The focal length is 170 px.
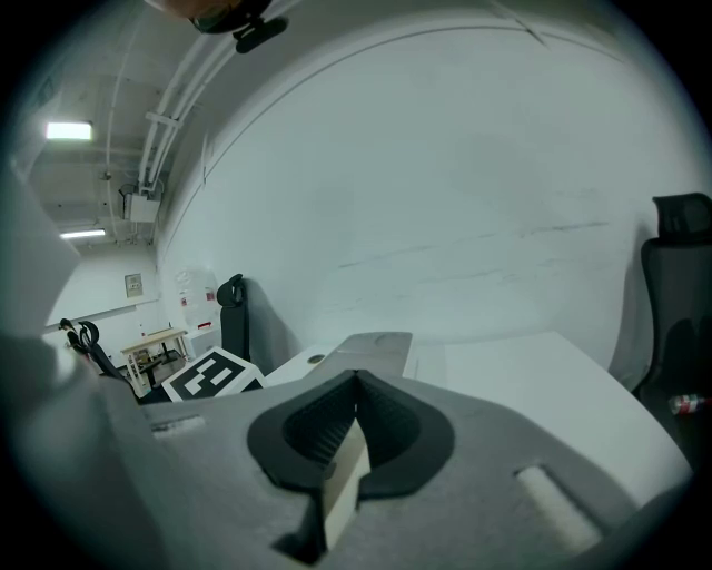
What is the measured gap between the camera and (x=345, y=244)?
0.590 metres

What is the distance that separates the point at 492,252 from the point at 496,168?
0.261m

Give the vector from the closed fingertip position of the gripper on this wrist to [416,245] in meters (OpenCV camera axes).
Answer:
(0.188, -0.175, 0.390)

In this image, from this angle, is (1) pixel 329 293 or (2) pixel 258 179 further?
(2) pixel 258 179

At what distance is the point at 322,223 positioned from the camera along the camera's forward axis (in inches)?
24.23

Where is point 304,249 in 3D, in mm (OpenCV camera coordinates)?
(-222, -145, 667)

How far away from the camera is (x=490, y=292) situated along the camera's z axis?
0.425m

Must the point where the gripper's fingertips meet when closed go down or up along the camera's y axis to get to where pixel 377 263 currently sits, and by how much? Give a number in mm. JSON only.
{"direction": "up", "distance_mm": 125}

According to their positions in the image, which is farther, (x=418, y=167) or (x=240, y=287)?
(x=240, y=287)

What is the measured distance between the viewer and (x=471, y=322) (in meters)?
0.458

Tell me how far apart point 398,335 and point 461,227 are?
0.363 metres

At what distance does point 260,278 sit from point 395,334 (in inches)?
28.61

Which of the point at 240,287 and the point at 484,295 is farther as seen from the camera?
the point at 240,287

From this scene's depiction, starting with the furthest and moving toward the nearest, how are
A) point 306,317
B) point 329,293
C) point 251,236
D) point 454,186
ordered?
point 251,236, point 306,317, point 329,293, point 454,186

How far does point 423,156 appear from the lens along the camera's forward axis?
43.9cm

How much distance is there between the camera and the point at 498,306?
0.417 m

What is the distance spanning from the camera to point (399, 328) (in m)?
0.556

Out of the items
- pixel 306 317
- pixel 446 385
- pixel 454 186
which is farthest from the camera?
pixel 306 317

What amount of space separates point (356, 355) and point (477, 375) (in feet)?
0.955

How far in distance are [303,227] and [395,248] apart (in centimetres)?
38.9

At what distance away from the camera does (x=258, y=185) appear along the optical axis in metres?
0.736

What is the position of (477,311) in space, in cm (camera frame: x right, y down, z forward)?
(36.5, 8.0, 44.6)

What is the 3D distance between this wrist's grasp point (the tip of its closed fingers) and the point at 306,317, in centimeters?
65.3

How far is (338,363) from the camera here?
1.177 ft

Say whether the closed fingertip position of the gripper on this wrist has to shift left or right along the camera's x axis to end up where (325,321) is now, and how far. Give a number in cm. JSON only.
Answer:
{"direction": "left", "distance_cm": 12.7}

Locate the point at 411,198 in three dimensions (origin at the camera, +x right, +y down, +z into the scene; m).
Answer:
(0.166, -0.270, 0.479)

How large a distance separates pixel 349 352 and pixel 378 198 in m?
0.478
